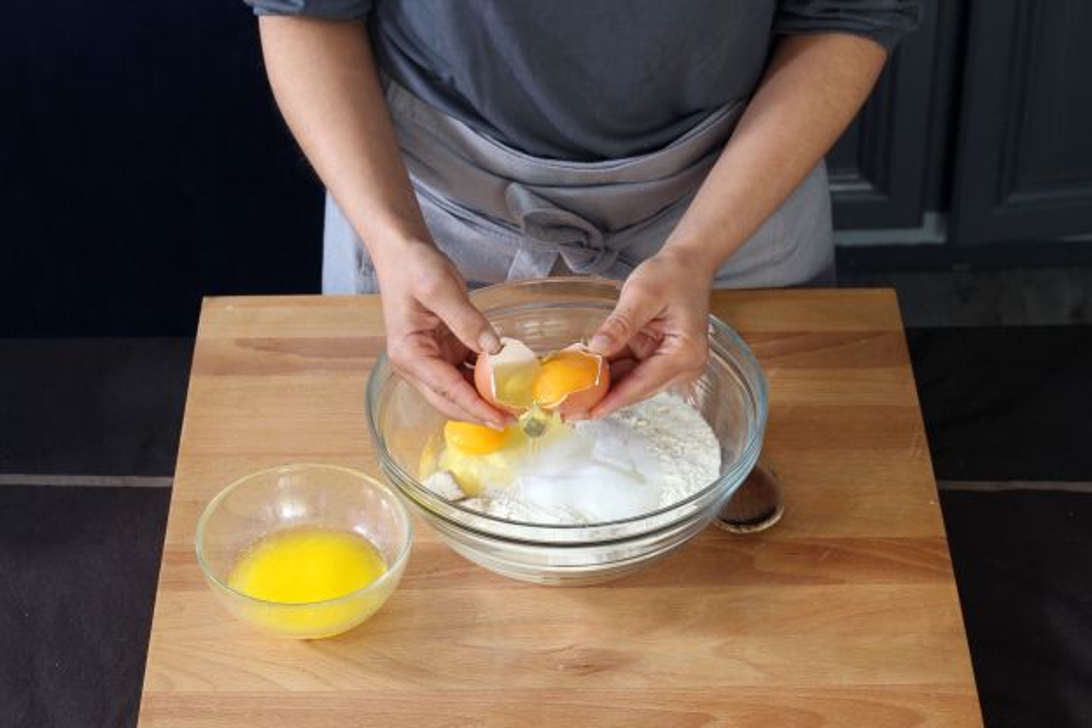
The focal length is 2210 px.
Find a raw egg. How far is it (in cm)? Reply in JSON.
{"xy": [541, 378], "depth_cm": 142.8}
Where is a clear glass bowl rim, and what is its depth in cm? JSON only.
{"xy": [622, 522], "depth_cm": 131.6}
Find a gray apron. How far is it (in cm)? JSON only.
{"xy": [574, 207], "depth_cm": 170.8}
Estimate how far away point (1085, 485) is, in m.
1.75
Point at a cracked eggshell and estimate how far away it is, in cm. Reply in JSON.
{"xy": [499, 363], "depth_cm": 142.0}
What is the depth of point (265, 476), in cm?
147.1
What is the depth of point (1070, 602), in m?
1.63
